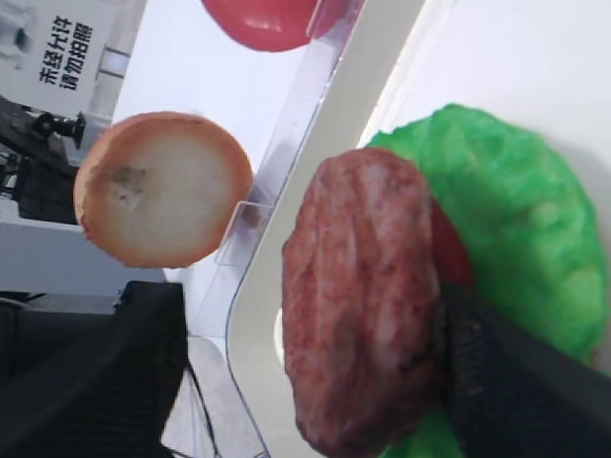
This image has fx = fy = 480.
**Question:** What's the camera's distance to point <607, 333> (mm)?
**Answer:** 140

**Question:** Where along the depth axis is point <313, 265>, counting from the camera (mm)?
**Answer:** 125

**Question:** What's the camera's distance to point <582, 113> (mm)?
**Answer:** 152

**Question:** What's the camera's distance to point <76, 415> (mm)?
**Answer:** 68

